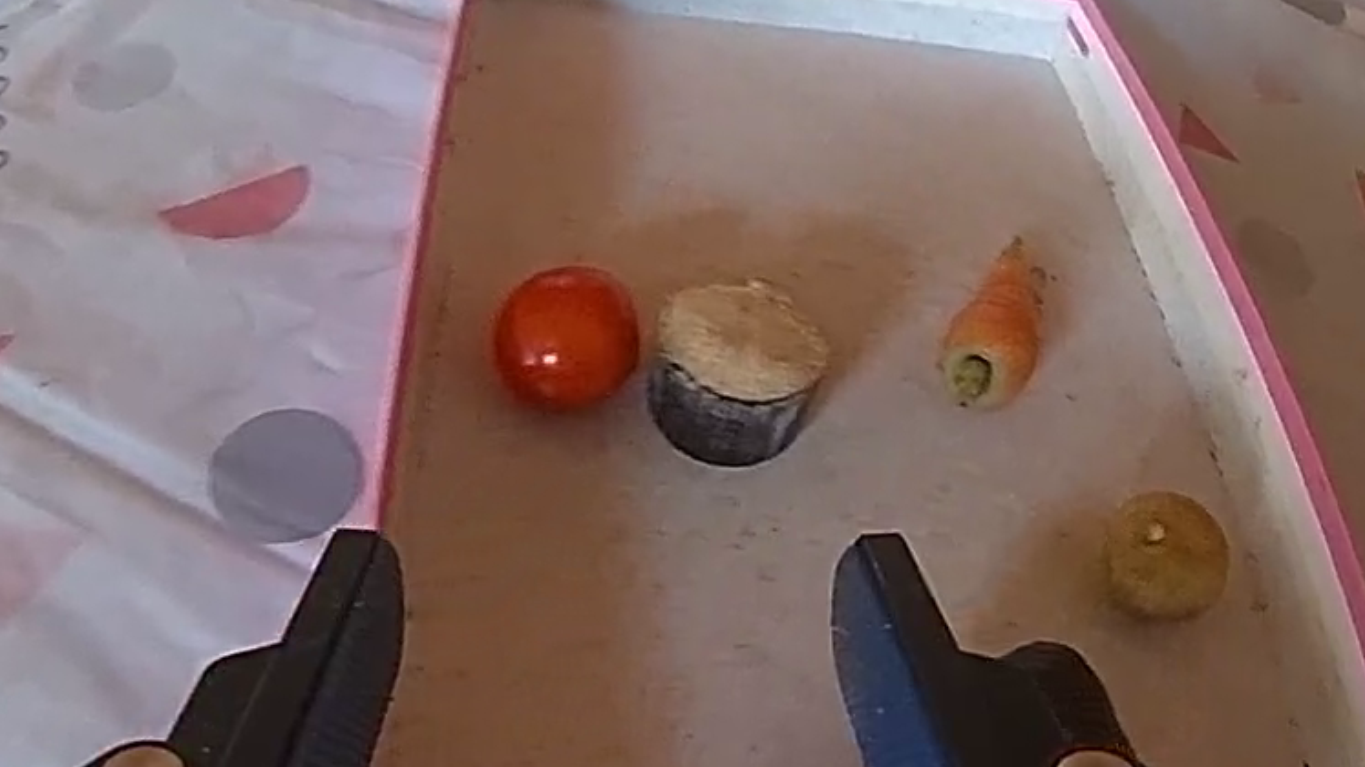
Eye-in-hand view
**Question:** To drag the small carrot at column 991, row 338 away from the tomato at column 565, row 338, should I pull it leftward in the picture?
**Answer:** no

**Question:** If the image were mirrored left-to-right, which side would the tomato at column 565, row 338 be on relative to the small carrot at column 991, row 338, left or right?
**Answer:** right

